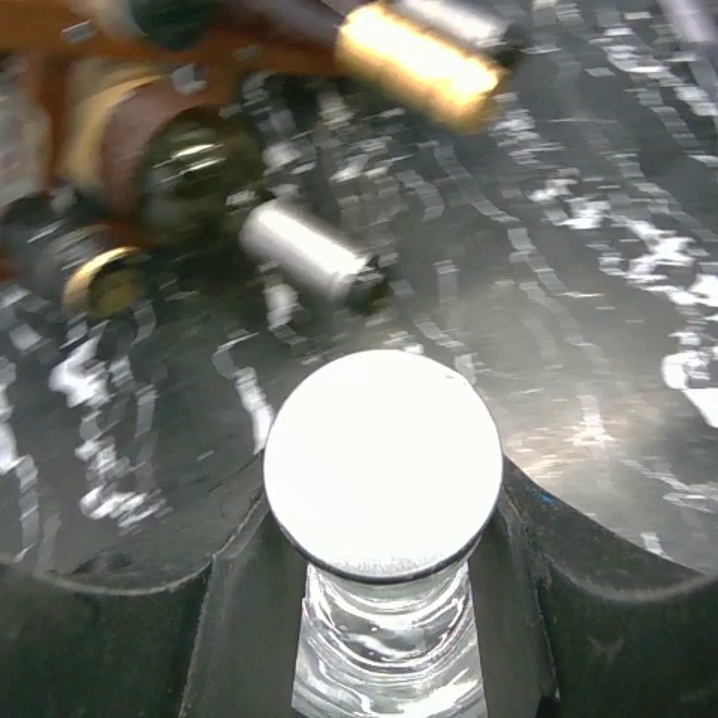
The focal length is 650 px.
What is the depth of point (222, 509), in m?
0.10
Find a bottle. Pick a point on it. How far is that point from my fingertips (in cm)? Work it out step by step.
Where the fingertips would meet: pixel (387, 442), depth ≈ 14.9 cm
Bottle: pixel (81, 272), depth ≈ 21.5 cm
Forward = object depth − fingertip depth = 21.5 − 14.9 = 6.6 cm
Right of the fingertips ≈ -10.4 cm
Down from the fingertips ≈ -4.9 cm
Total distance = √(forward² + right² + down²) = √(6.6² + (-10.4)² + (-4.9)²) = 13.3 cm
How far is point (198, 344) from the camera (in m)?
0.38
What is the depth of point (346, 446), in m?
0.09
